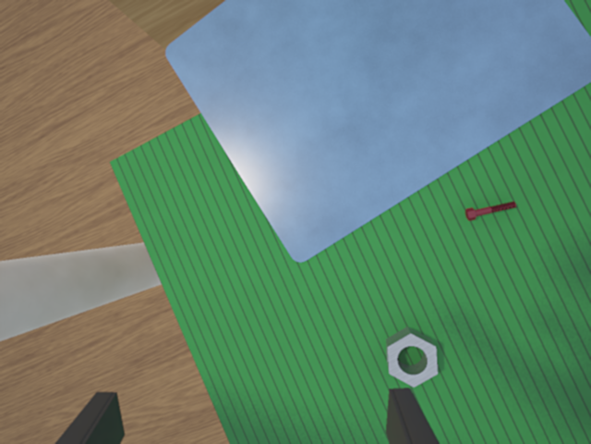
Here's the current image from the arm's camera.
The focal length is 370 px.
The bolt at (488, 210) appears at a camera distance of 31 centimetres.
The spot at (9, 434) sits 112 centimetres from the camera.
The nut at (416, 369) lies at roughly 31 centimetres from the camera.
The nut at (416, 369) and the bolt at (488, 210) sit about 15 centimetres from each other.
The spot at (440, 348) has a depth from the camera of 32 centimetres.
Relative to the camera, the spot at (135, 55) sits at a depth of 103 centimetres.
The spot at (405, 191) has a depth from the camera of 32 centimetres.
